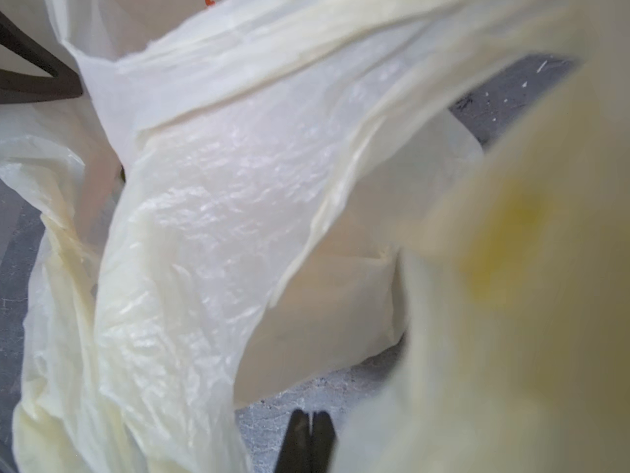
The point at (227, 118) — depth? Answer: 2.9in
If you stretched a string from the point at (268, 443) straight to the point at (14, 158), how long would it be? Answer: 8.4in
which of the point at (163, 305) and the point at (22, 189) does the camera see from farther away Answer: the point at (22, 189)
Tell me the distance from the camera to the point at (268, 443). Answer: 8.3in
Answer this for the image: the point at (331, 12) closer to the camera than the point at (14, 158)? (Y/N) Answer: Y
